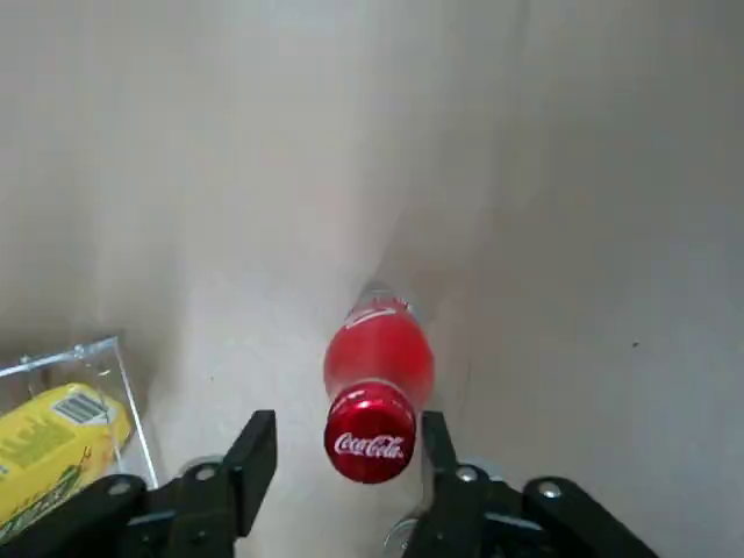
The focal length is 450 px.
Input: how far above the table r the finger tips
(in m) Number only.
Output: 0.160
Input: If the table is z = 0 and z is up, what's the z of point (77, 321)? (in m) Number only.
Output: 0.000
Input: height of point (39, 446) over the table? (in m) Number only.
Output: 0.077
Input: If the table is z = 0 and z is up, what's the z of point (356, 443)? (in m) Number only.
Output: 0.184
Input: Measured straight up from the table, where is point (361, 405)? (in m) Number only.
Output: 0.183
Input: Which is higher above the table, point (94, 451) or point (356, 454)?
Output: point (356, 454)
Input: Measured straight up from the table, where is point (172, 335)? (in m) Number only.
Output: 0.000
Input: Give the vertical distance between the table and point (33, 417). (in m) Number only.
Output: 0.061
